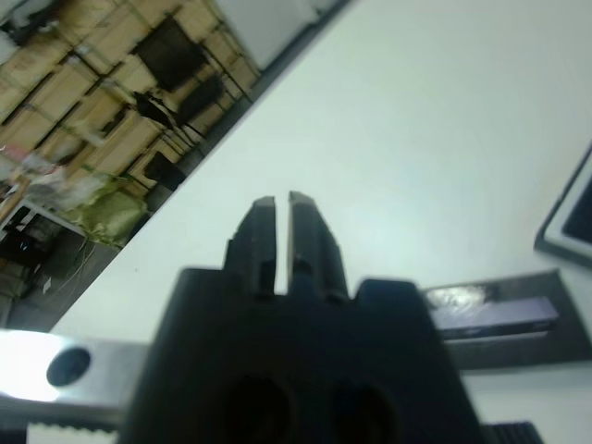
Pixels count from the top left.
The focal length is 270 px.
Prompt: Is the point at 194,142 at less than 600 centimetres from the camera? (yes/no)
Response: yes

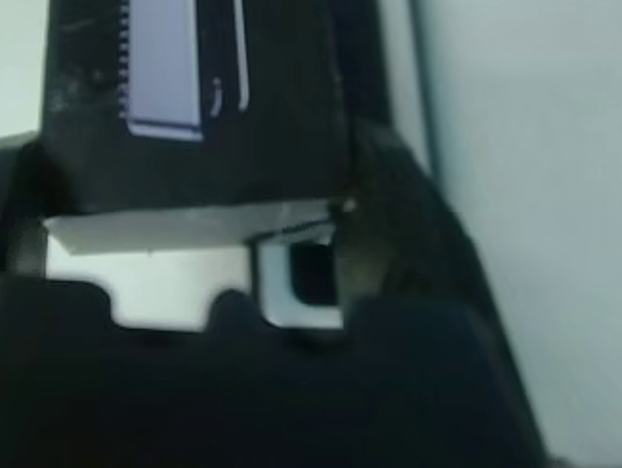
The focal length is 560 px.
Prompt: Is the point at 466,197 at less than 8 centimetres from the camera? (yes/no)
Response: no

